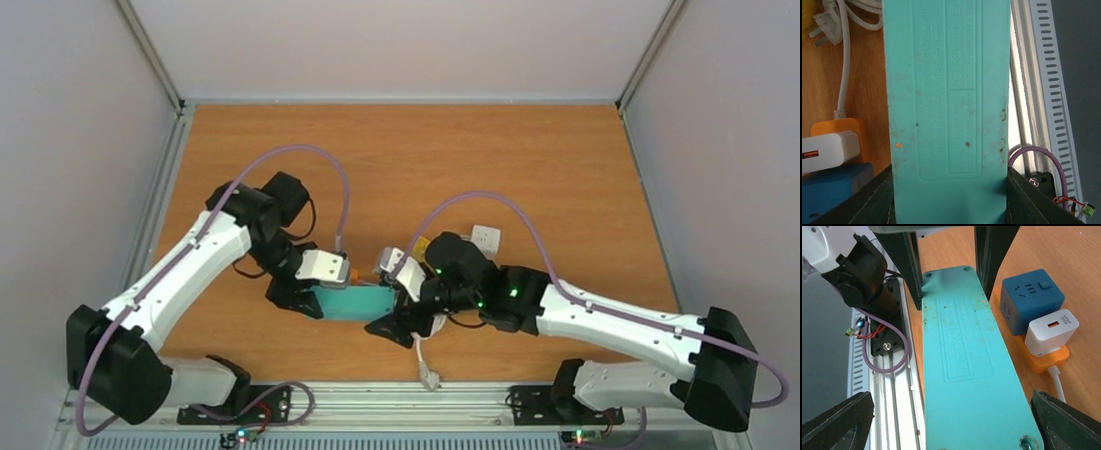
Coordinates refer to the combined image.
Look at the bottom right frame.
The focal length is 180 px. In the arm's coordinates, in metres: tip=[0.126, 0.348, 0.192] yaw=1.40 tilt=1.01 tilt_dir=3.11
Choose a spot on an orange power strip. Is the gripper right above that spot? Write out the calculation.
Orange power strip: pixel (1045, 357)
Spot straight below the gripper: (951, 401)
Offset right in the image ≈ 0.095 m
Offset up in the image ≈ 0.084 m
Image right, in the arm's axes = (cos(yaw), sin(yaw)) = (cos(1.40), sin(1.40)) = (0.170, 0.985)
Image up, in the arm's axes = (-sin(yaw), cos(yaw)) = (-0.985, 0.170)
Move = offset right × image right + offset up × image up = 0.095 × (0.170, 0.985) + 0.084 × (-0.985, 0.170) = (-0.067, 0.108) m
New position = tip + move = (0.126, 0.348) + (-0.067, 0.108) = (0.059, 0.456) m
Distance to move = √((-0.067)² + 0.108²) = 0.127 m
Lined up (within 0.02 m)? 0.127 ≥ 0.02, so no
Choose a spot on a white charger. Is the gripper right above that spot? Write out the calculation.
White charger: pixel (1052, 331)
Spot straight below the gripper: (951, 401)
Offset right in the image ≈ 0.095 m
Offset up in the image ≈ 0.094 m
Image right, in the arm's axes = (cos(yaw), sin(yaw)) = (cos(1.40), sin(1.40)) = (0.170, 0.985)
Image up, in the arm's axes = (-sin(yaw), cos(yaw)) = (-0.985, 0.170)
Move = offset right × image right + offset up × image up = 0.095 × (0.170, 0.985) + 0.094 × (-0.985, 0.170) = (-0.076, 0.110) m
New position = tip + move = (0.126, 0.348) + (-0.076, 0.110) = (0.050, 0.458) m
Distance to move = √((-0.076)² + 0.110²) = 0.134 m
Lined up (within 0.02 m)? 0.134 ≥ 0.02, so no
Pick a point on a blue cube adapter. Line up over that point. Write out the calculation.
Blue cube adapter: pixel (1031, 300)
Spot straight below the gripper: (951, 401)
Offset right in the image ≈ 0.079 m
Offset up in the image ≈ 0.131 m
Image right, in the arm's axes = (cos(yaw), sin(yaw)) = (cos(1.40), sin(1.40)) = (0.170, 0.985)
Image up, in the arm's axes = (-sin(yaw), cos(yaw)) = (-0.985, 0.170)
Move = offset right × image right + offset up × image up = 0.079 × (0.170, 0.985) + 0.131 × (-0.985, 0.170) = (-0.116, 0.100) m
New position = tip + move = (0.126, 0.348) + (-0.116, 0.100) = (0.010, 0.448) m
Distance to move = √((-0.116)² + 0.100²) = 0.153 m
Lined up already (within 0.02 m)? 0.153 ≥ 0.02, so no
